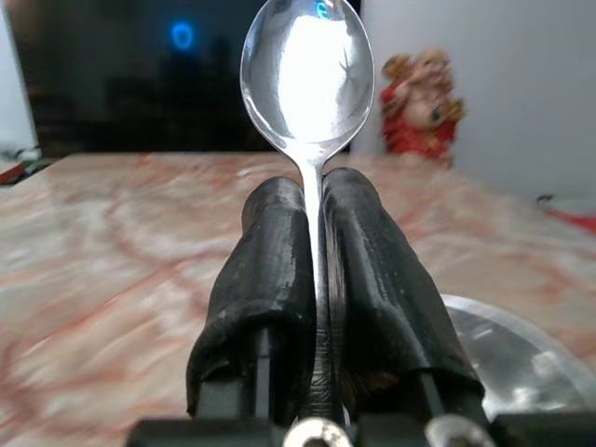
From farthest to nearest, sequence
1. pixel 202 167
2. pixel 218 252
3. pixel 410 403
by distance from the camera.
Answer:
pixel 202 167
pixel 218 252
pixel 410 403

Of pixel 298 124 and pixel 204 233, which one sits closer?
pixel 298 124

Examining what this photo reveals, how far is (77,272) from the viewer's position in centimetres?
36.9

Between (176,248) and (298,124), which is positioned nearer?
(298,124)

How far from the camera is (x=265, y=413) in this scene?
63 millimetres

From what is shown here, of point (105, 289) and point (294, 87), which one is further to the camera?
point (105, 289)

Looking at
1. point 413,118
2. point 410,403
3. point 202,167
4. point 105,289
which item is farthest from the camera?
point 413,118

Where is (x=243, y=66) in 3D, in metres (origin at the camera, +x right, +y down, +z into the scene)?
(-0.017, -0.049, 0.118)

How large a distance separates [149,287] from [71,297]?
6.5cm

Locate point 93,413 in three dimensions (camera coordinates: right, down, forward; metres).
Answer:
(-0.121, 0.115, 0.221)

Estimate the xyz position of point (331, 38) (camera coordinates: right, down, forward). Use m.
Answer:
(0.011, -0.056, 0.115)

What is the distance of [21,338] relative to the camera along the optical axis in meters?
0.28

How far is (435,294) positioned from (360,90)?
6.6cm

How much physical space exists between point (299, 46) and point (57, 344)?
28.0 centimetres

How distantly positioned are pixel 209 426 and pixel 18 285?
38.4cm

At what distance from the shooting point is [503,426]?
0.187 ft

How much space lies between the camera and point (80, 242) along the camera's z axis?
0.43m

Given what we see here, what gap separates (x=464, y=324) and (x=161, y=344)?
215 millimetres

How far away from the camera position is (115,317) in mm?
306

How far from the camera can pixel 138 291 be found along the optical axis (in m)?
0.34

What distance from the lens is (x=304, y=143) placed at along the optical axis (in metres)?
0.12

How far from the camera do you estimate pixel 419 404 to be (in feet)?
0.20

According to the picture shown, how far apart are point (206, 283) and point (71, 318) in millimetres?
113
